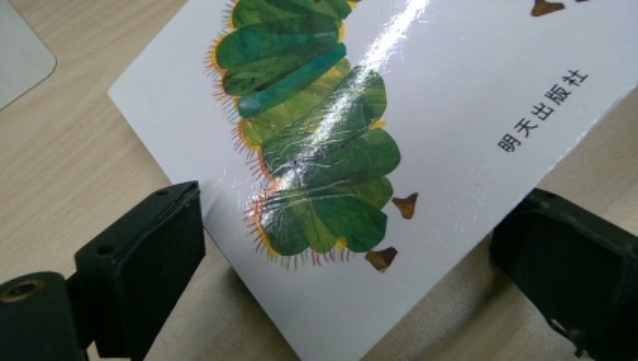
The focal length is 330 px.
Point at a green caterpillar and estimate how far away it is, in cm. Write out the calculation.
Location: (306, 101)
Opposite edges: (241, 148), (383, 111)
Span in pixels = √((383 − 241)² + (148 − 111)²) = 147 px
Real span ≈ 4.0 cm
Distance = focal length × real span / span in pixels = 330 × 4.0 / 147 = 9.0 cm
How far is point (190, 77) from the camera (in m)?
0.10
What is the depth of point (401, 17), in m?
0.09
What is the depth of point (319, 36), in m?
0.10
